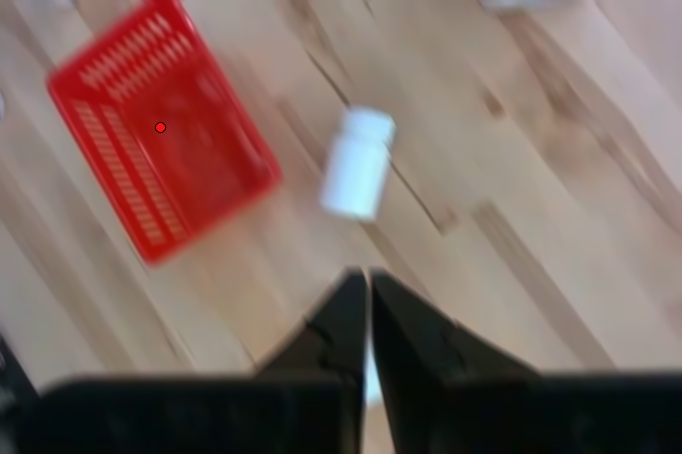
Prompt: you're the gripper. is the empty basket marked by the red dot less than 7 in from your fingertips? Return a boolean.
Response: False

